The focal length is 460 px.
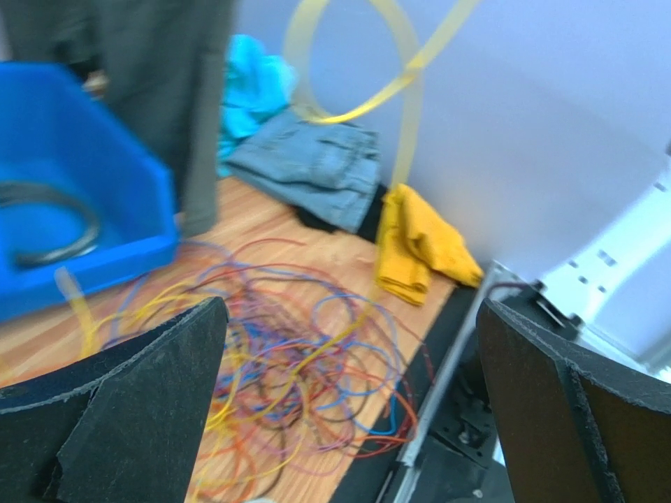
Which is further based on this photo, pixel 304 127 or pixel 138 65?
pixel 304 127

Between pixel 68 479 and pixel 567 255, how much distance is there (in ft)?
2.543

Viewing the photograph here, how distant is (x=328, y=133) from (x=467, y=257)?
0.988 feet

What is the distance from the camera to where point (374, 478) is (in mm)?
403

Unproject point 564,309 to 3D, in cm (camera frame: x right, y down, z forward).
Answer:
(21.6, 5.4, 41.7)

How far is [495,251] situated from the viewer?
30.55 inches

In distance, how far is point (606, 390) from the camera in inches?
2.91

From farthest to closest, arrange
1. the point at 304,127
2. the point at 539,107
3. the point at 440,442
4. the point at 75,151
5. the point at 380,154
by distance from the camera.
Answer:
the point at 380,154, the point at 304,127, the point at 539,107, the point at 75,151, the point at 440,442

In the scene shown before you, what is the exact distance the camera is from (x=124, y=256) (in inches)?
16.17

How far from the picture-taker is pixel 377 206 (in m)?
0.732

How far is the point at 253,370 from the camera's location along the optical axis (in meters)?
0.429

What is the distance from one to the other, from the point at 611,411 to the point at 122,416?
8.4 centimetres

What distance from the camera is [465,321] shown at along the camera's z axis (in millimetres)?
620

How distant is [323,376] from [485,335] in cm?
33.7

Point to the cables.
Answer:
[289, 346]

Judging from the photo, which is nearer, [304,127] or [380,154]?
[304,127]

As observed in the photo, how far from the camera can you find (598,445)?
2.91 inches

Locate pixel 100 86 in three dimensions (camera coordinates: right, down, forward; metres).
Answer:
(-0.251, -0.176, 0.494)
